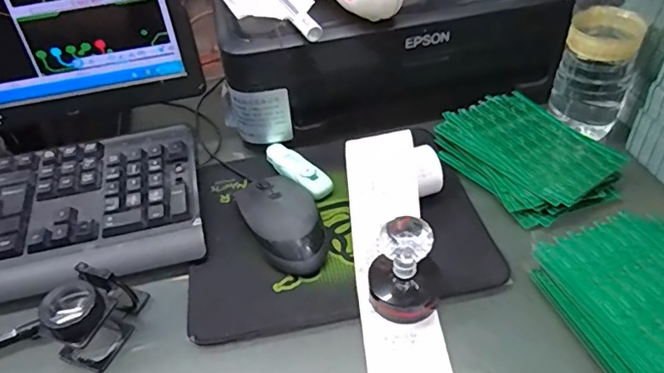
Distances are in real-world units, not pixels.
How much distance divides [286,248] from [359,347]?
0.10 meters

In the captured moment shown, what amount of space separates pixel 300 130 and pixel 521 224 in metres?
0.23

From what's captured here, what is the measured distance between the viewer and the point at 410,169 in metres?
0.43

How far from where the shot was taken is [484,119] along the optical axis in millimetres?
518

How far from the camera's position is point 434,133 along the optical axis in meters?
0.53

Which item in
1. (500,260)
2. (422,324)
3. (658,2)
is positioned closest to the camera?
(422,324)

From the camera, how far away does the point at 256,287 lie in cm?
41.0

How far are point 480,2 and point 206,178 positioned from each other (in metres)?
0.32

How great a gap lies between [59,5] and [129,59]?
0.229 feet

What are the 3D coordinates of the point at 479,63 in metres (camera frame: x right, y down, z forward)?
(0.151, -0.126, 0.529)

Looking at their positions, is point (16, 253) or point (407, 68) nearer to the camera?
point (16, 253)

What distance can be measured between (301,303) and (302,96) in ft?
0.69

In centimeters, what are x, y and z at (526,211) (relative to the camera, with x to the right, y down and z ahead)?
(16.7, 2.1, 44.4)

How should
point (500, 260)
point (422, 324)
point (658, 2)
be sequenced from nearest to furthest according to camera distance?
point (422, 324) < point (500, 260) < point (658, 2)

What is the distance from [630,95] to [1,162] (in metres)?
0.61

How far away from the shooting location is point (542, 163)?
464mm

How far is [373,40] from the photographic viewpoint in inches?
19.43

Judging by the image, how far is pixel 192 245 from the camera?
437 mm

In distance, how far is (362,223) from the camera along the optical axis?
0.42m

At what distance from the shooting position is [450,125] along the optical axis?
52.0cm

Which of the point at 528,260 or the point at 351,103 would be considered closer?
the point at 528,260

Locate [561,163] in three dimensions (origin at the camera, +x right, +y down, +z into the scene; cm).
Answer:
(20.5, -2.1, 46.1)

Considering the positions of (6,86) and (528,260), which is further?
(6,86)
